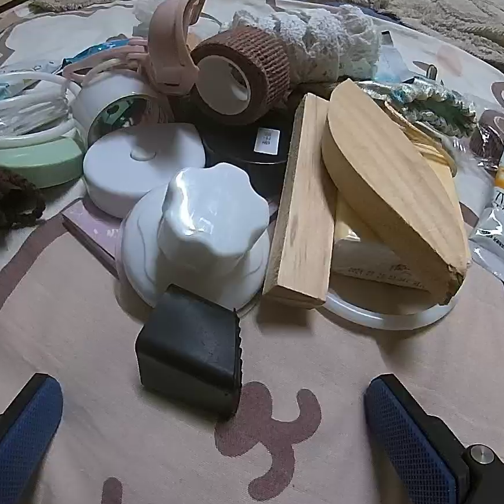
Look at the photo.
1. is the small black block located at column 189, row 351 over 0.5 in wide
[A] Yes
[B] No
A
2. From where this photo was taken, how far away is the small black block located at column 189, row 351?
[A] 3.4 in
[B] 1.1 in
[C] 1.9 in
A
